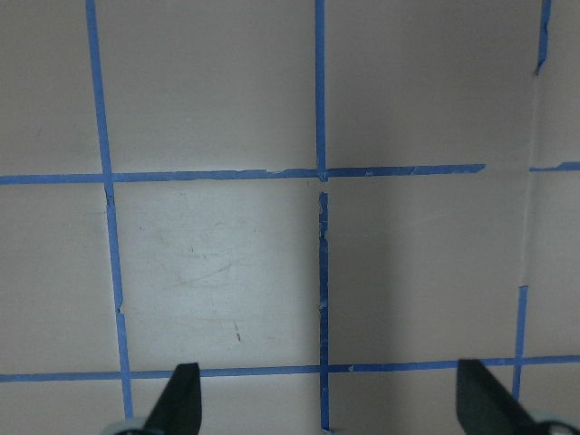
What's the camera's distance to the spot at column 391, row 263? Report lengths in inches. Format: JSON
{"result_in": 19.4}

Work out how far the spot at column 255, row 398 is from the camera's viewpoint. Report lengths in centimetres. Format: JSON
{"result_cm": 51.8}

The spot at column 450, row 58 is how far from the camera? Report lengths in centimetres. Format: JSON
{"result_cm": 45.6}

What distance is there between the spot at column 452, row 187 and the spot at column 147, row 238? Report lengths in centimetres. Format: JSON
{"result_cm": 35.4}

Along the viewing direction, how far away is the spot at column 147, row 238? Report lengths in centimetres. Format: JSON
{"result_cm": 48.0}

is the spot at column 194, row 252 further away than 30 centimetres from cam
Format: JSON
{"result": true}

